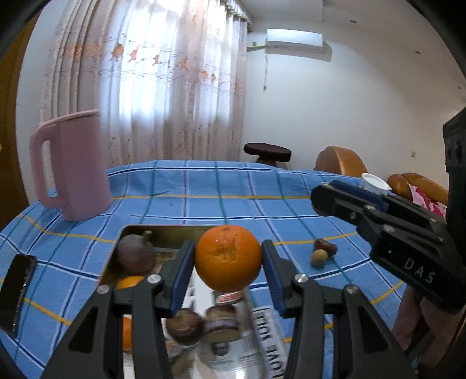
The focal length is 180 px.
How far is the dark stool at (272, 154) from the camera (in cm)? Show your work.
Physical size ≈ 57.9 cm
Edges: (243, 148), (290, 159)
Apparent size = √((290 - 243)² + (159 - 148)²) = 48 px
Distance = focal length · physical size / apparent size = 180 · 57.9 / 48 = 217.1 cm
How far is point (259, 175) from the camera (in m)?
0.441
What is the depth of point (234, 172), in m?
0.438
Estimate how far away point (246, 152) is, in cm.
209.4
